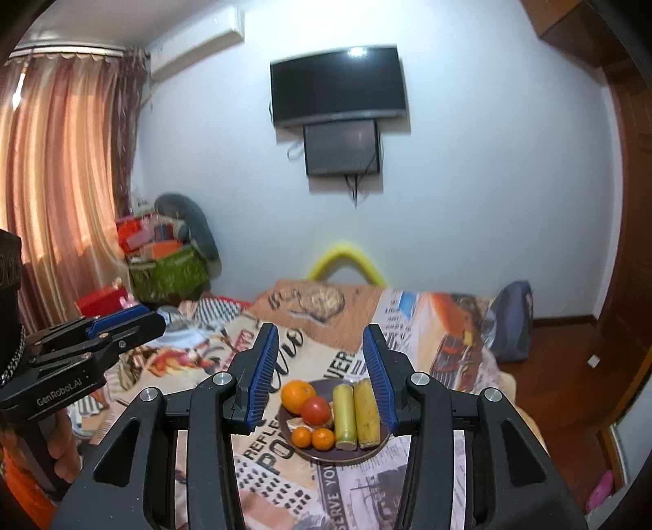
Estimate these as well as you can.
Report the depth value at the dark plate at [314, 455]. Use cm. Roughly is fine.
Close to 30 centimetres.
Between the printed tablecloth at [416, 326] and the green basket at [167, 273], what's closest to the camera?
The printed tablecloth, by the look of it.
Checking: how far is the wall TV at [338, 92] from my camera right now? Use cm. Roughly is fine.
About 108 centimetres.
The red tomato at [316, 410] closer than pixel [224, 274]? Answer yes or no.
yes
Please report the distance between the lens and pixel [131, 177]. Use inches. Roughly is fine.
Maybe 63 inches.
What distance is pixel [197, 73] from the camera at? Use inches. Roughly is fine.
Maybe 49 inches.
